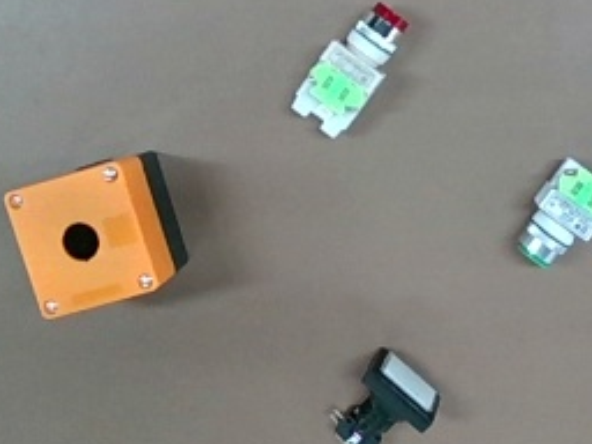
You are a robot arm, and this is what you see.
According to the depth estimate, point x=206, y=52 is 56.0 centimetres from the camera.
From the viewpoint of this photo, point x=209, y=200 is 57.9 centimetres away.
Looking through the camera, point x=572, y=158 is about 53.6 centimetres away.
